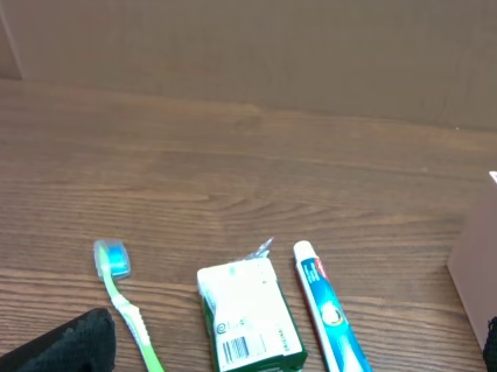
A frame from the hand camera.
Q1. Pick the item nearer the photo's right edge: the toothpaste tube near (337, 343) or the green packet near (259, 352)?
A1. the toothpaste tube

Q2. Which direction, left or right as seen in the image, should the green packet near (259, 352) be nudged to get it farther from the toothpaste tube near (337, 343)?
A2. left

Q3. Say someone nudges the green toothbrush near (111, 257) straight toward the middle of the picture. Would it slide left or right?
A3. right

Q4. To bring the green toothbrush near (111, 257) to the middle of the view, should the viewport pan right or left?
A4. left

